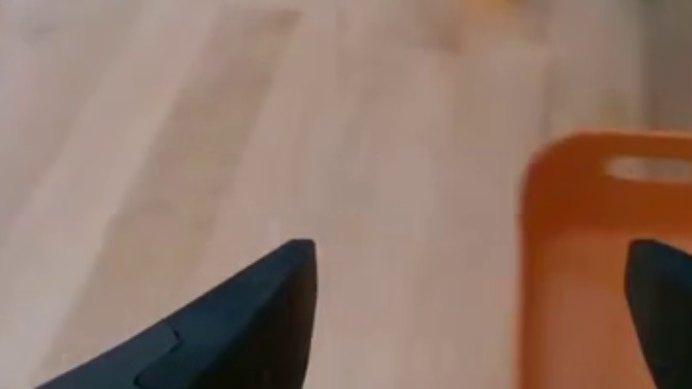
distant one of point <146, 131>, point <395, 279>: Point <146, 131>
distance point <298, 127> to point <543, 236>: 13cm
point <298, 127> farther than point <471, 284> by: 6cm
